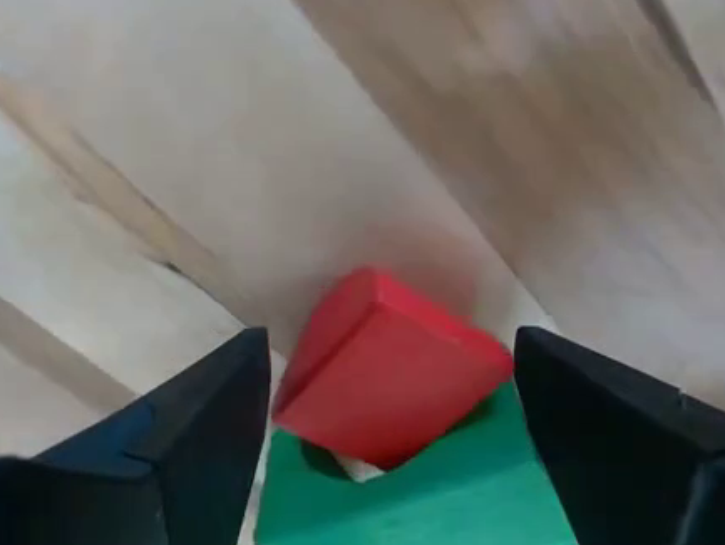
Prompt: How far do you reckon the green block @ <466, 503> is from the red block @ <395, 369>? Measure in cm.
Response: 2.9 centimetres

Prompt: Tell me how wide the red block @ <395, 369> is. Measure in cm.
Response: 3.4 centimetres

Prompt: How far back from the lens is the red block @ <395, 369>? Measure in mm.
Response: 97 millimetres

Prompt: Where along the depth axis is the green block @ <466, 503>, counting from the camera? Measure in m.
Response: 0.100 metres

